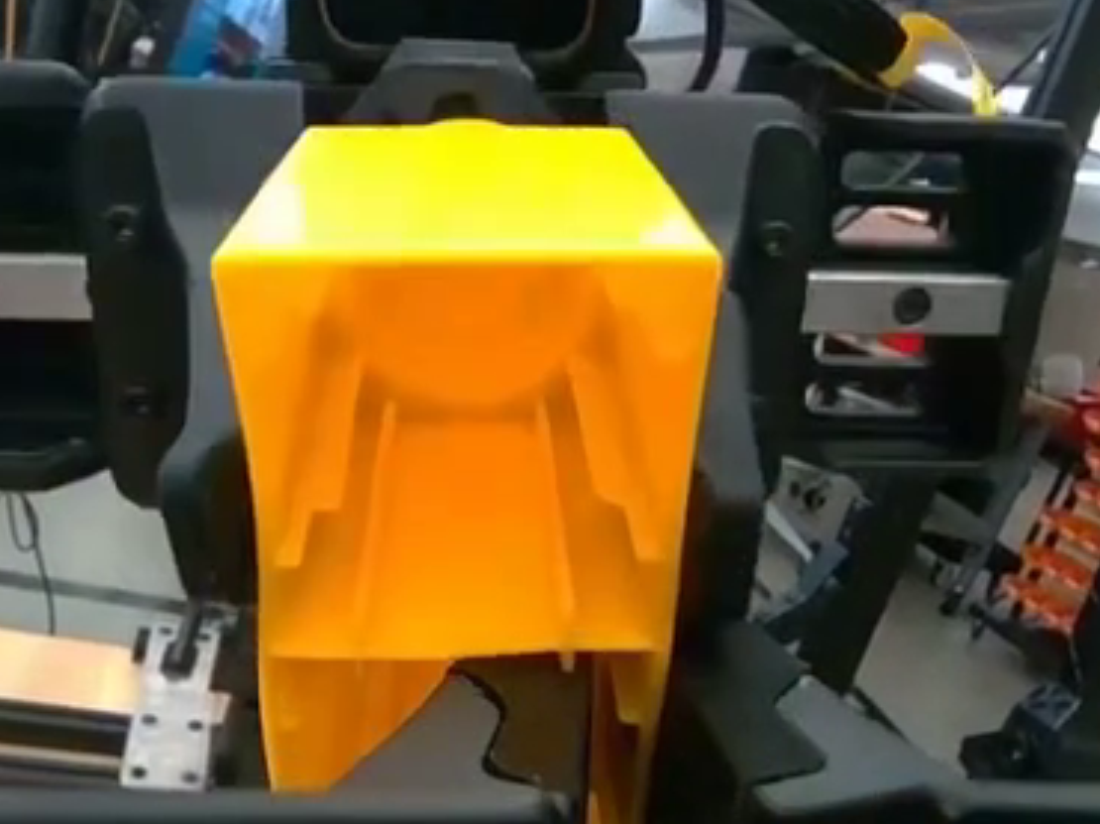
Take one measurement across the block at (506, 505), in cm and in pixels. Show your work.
True size: about 3.3 cm
Opposite edges: (250, 470), (682, 529)
Size in the image = sqrt((682 - 250)^2 + (529 - 470)^2) = 436 px
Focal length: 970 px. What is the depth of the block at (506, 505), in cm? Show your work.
Depth = focal length * true size / size in the image = 970 * 3.3 / 436 = 7.3 cm
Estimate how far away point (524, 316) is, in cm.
6.9
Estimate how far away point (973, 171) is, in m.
0.16
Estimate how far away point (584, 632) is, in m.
0.08
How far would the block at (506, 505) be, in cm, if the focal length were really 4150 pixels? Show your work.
Depth = focal length * true size / size in the image = 4150 * 3.3 / 436 = 31.4 cm
